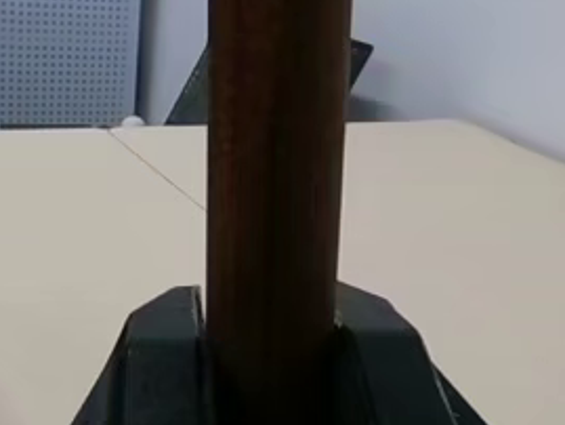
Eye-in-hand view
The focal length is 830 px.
the depth at point (x=452, y=390)? -> Around 3.0 inches
How far off is point (x=446, y=419) from point (x=303, y=186)? -> Around 0.9 inches
Depth to point (x=303, y=186), please. -> Around 2.9 inches
Is point (x=240, y=154) more distant from the camera than 7.1 inches? Write 1 for yes and 0 for no. -> 0
Find the distance between point (x=179, y=392) and the camera. -> Around 2.8 inches
What's the camera depth reading for point (x=160, y=381)? -> Around 2.8 inches
How much distance lies between point (x=326, y=41) and point (x=160, y=381), point to point? -> Around 1.3 inches
